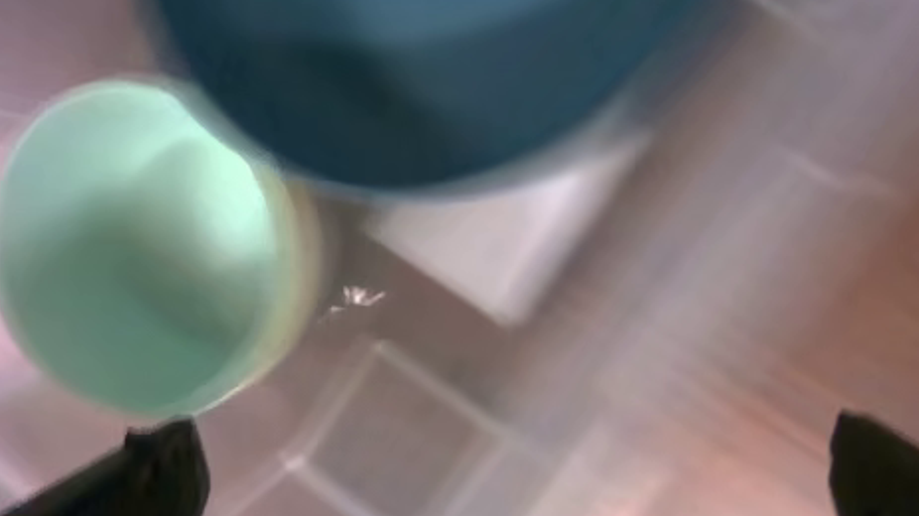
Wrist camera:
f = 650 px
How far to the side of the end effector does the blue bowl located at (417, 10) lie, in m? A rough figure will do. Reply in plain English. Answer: Taken left-right from the claw, the blue bowl located at (417, 10) is located 0.03 meters left.
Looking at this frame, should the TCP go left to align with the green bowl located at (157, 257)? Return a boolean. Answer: true
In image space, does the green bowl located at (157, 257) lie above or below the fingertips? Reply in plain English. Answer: In the frame, the green bowl located at (157, 257) is above the fingertips.
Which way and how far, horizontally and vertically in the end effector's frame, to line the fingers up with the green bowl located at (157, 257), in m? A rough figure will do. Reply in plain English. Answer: In the gripper frame, pointing the fingers straight at the green bowl located at (157, 257) calls for a shift of 0.15 meters left and 0.06 meters down.
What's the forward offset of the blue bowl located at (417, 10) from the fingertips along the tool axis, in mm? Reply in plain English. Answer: Depth-wise, along the approach, the blue bowl located at (417, 10) lies in front of the fingers by 176 millimeters.
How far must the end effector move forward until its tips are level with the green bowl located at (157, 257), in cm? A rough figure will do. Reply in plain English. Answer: To be level with the green bowl located at (157, 257), the gripper must still advance 17 centimeters.
